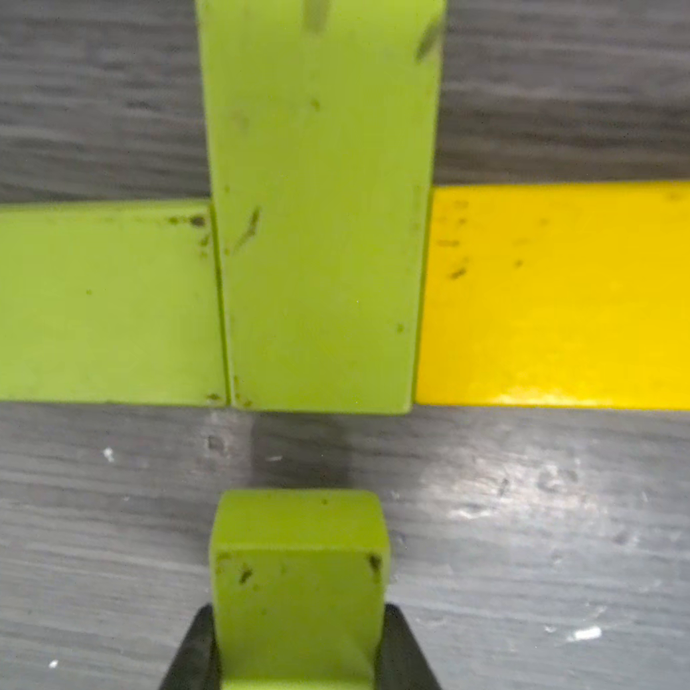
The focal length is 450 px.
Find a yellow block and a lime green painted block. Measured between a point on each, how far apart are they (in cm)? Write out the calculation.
Yellow block: pixel (616, 294), depth ≈ 6.1 cm
Lime green painted block: pixel (319, 73), depth ≈ 5.5 cm
Difference in the image plane ≈ 4.8 cm
Depth difference = 6.1 - 5.5 = 0.6 cm
Distance = √(difference in the image plane² + depth difference²) = √(4.8² + 0.6²) = 4.8 cm
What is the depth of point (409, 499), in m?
0.094
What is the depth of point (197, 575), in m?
0.108
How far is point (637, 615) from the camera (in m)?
0.099
